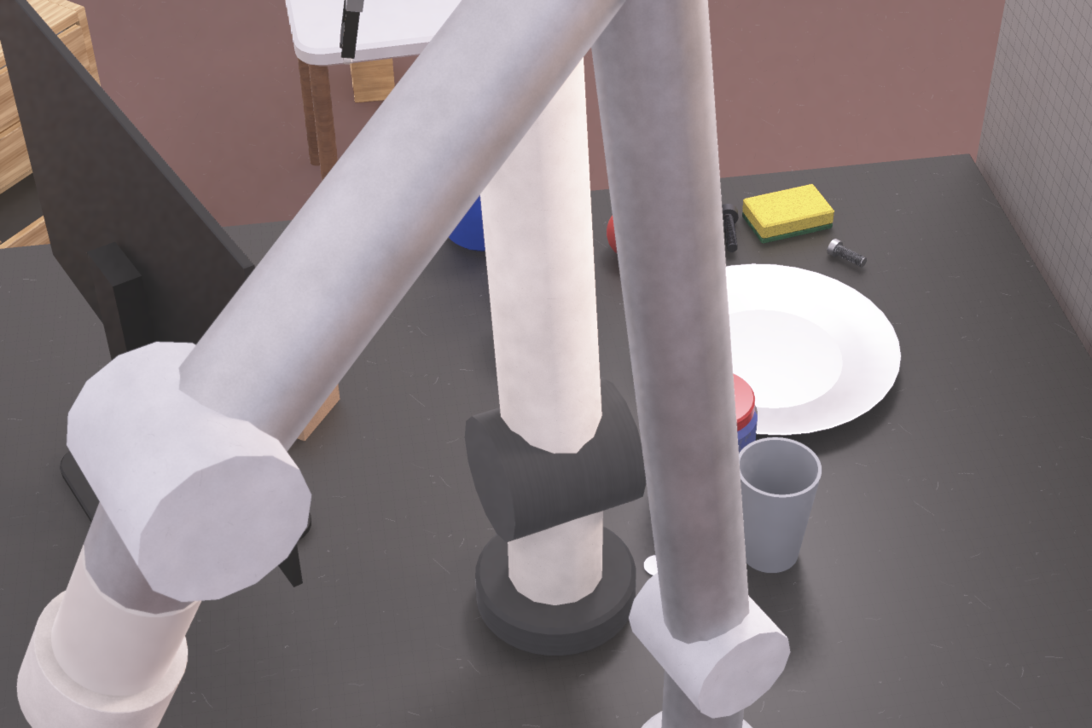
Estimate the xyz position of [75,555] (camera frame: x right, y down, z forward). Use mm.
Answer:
(-420, 171, 1561)

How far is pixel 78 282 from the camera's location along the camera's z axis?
1642 mm

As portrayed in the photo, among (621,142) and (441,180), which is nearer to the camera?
(441,180)

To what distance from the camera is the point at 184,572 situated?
0.750 meters

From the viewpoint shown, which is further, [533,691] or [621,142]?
[533,691]

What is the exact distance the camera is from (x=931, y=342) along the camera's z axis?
1.770 m

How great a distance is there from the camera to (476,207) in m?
1.846

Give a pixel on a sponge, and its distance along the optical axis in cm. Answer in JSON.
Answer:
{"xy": [787, 213], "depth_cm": 189.6}

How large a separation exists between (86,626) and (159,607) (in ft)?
0.148

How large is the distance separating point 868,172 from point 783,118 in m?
1.236

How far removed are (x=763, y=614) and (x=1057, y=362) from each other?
0.641 metres

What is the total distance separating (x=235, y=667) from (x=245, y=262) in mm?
442

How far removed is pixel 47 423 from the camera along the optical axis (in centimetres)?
169.2

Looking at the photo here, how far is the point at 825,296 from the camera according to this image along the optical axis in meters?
1.805

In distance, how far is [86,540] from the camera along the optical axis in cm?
80.9

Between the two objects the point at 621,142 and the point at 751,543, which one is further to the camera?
the point at 751,543

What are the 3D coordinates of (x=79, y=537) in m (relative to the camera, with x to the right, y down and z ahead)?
(-0.420, 0.157, 1.578)

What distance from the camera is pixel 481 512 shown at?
159.6 cm
